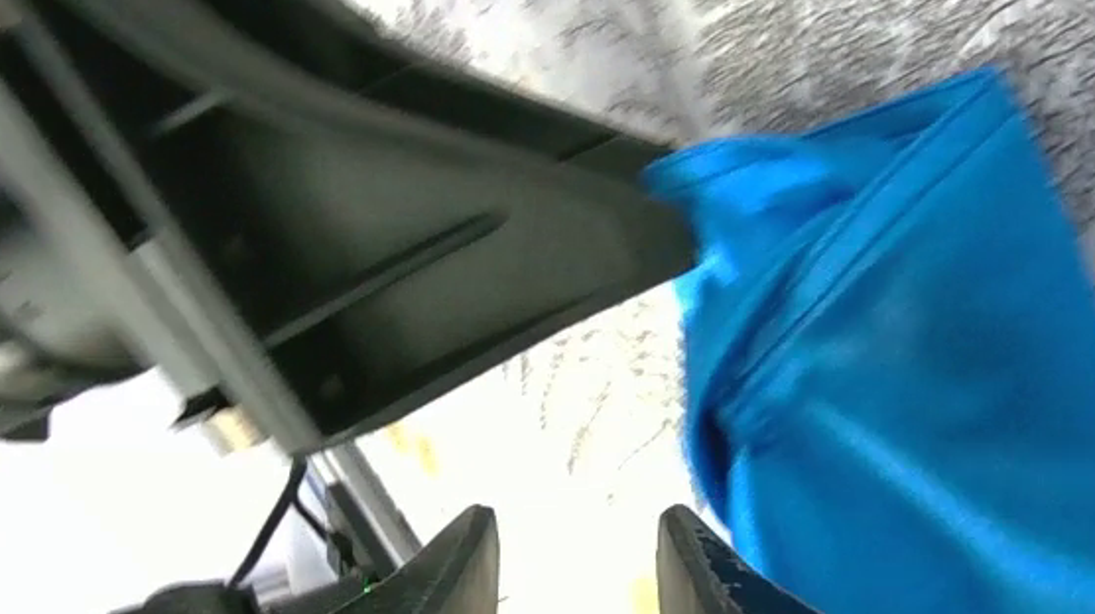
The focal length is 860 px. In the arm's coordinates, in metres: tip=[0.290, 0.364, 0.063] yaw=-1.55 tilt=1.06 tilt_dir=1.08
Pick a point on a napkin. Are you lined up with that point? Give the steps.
Napkin: pixel (940, 426)
Going straight down, the gripper lands at: (735, 465)
Gap right in the image ≈ 0.033 m
Gap up in the image ≈ 0.019 m
Image right, in the arm's axes = (cos(yaw), sin(yaw)) = (cos(-1.55), sin(-1.55)) = (0.021, -1.000)
Image up, in the arm's axes = (-sin(yaw), cos(yaw)) = (1.000, 0.021)
Move = gap right × image right + gap up × image up = 0.033 × (0.021, -1.000) + 0.019 × (1.000, 0.021) = (0.020, -0.033) m
Goal = tip + move = (0.290, 0.364) + (0.020, -0.033) = (0.310, 0.331) m
Distance to move = √(0.020² + (-0.033)²) = 0.039 m
Lined up (within 0.02 m)? 0.039 ≥ 0.02, so no
